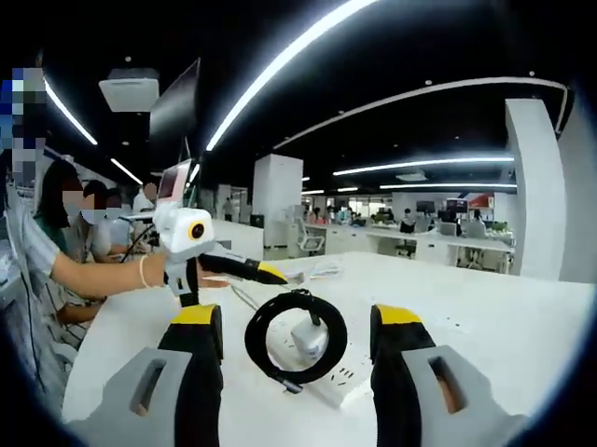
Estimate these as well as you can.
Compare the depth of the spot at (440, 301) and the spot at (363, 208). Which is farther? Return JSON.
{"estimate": "spot at (363, 208)"}
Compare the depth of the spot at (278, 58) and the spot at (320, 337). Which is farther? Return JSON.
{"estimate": "spot at (278, 58)"}
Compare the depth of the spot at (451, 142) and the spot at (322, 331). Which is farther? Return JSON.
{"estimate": "spot at (451, 142)"}
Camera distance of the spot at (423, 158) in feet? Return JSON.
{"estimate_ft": 12.0}
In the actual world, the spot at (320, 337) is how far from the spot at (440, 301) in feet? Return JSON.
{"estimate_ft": 1.3}
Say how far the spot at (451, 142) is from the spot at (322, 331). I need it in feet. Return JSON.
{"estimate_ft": 14.5}
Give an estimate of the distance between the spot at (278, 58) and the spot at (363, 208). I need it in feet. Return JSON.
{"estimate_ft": 13.9}
